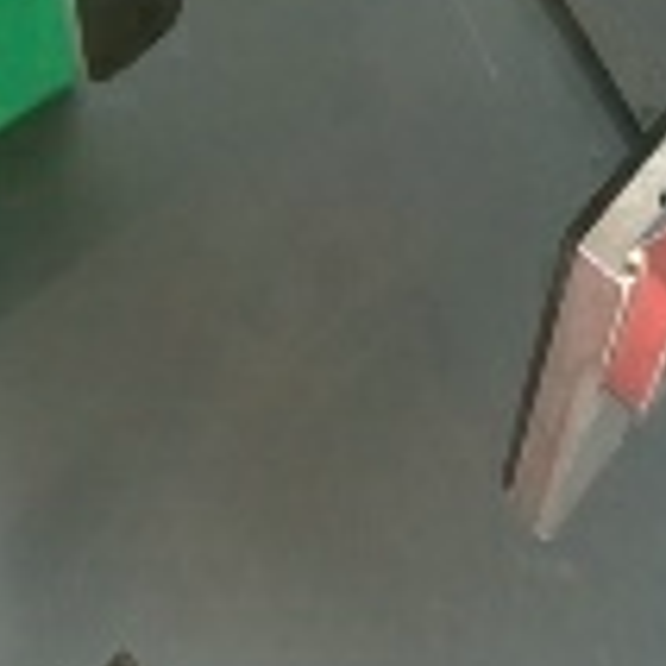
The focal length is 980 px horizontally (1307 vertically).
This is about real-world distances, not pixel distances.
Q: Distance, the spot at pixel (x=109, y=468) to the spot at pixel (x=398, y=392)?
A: approx. 0.078 meters
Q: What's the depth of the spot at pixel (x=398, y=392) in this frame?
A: approx. 0.261 meters
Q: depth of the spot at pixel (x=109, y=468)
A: approx. 0.230 meters
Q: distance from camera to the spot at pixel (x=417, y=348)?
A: approx. 0.267 meters
